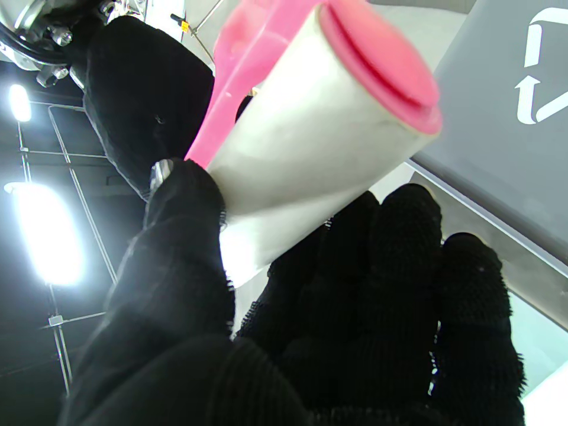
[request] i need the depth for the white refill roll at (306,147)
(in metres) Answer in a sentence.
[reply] The white refill roll at (306,147) lies at roughly 0.083 m from the camera.
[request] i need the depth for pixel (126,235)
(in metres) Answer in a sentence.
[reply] Pixel (126,235) lies at roughly 3.653 m from the camera.
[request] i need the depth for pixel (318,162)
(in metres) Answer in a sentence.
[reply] Pixel (318,162) lies at roughly 0.085 m from the camera.
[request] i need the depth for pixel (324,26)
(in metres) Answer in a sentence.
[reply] Pixel (324,26) lies at roughly 0.070 m from the camera.
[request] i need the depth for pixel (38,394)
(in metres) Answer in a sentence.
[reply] Pixel (38,394) lies at roughly 2.212 m from the camera.
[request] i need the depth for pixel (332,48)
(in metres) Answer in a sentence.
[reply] Pixel (332,48) lies at roughly 0.069 m from the camera.
